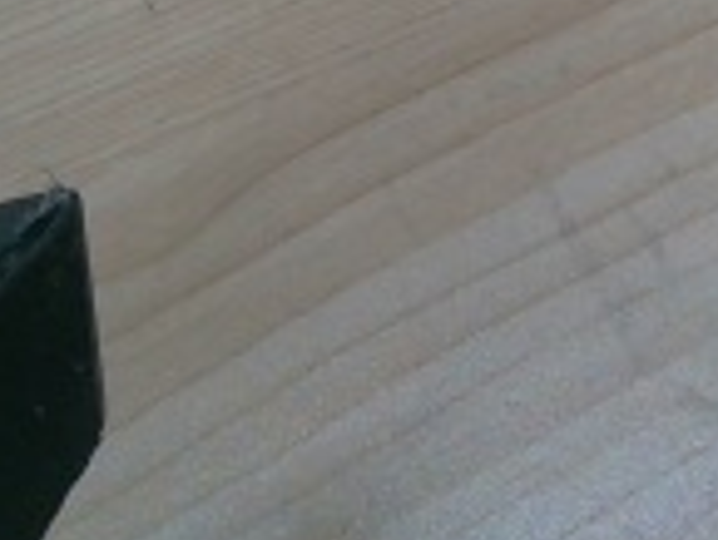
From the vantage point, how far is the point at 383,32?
0.17 meters

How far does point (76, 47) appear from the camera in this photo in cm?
17.9

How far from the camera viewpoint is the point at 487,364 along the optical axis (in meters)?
0.14

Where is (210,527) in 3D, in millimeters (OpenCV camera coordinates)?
(-18, 31, 139)

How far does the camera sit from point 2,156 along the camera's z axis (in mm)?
172

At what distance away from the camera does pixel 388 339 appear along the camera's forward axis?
14.4cm

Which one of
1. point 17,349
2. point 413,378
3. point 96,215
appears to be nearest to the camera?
point 17,349

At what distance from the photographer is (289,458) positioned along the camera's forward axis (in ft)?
0.46

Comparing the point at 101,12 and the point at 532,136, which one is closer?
the point at 532,136

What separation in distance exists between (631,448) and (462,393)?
22mm

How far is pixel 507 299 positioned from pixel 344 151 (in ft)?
0.11

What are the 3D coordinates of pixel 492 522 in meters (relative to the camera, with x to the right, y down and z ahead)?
(0.016, 0.030, 0.131)

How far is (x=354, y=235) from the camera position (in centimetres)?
15.2

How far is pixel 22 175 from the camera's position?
0.17 metres

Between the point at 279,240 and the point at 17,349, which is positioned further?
the point at 279,240

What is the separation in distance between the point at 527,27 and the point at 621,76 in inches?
0.68

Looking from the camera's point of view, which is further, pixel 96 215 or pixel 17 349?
pixel 96 215

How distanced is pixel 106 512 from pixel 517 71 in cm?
8.3

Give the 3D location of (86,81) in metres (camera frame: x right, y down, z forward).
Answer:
(-0.043, -0.030, 0.175)

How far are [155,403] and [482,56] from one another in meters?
0.07

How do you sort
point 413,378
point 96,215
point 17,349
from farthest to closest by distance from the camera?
point 96,215 → point 413,378 → point 17,349

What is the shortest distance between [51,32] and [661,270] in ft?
0.35

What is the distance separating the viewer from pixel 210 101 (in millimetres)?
168
